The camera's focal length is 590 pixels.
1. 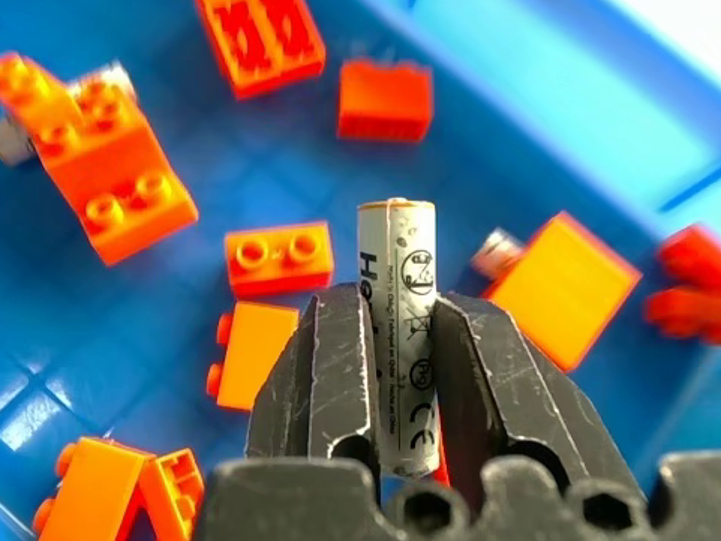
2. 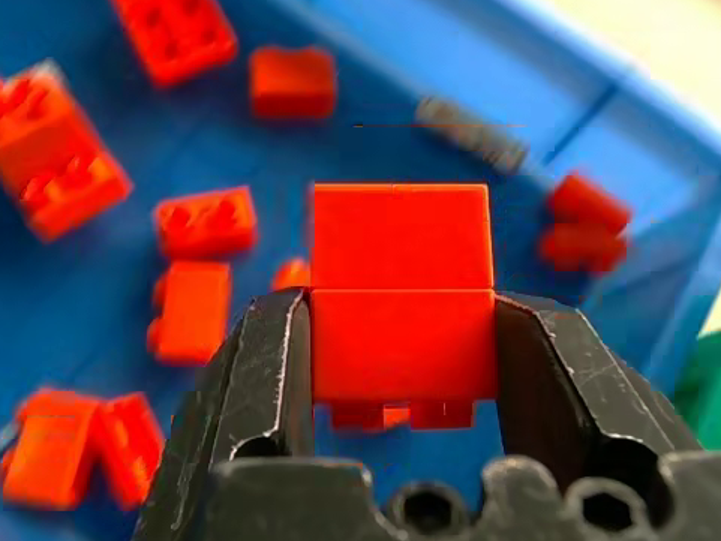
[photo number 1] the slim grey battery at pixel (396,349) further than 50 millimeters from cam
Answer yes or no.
yes
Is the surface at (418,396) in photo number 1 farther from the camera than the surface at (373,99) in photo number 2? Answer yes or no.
no
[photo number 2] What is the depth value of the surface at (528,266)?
224 millimeters
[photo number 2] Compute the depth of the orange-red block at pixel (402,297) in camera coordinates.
104 millimeters
